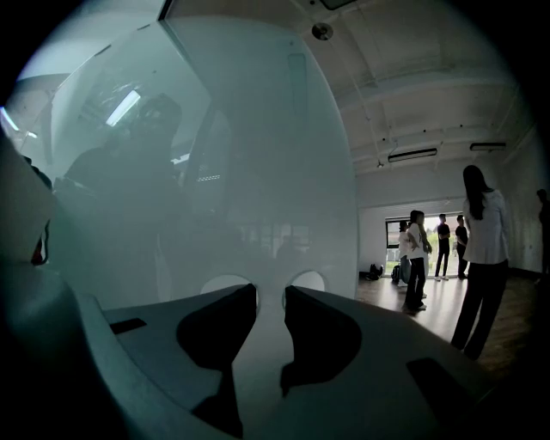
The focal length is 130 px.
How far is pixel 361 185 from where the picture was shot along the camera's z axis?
3699mm

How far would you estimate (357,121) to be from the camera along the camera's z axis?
2049 mm

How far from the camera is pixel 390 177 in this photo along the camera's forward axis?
3040 millimetres

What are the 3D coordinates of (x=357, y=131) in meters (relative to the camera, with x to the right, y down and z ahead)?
(1.884, -2.116, 2.288)

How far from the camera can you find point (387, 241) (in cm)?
341.6

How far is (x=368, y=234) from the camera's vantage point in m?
3.76

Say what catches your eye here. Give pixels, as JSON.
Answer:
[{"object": "tall frosted glass door", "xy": [257, 155]}]

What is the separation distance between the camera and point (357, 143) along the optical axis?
8.675 ft

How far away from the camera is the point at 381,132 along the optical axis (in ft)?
6.97

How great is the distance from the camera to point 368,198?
3.56m
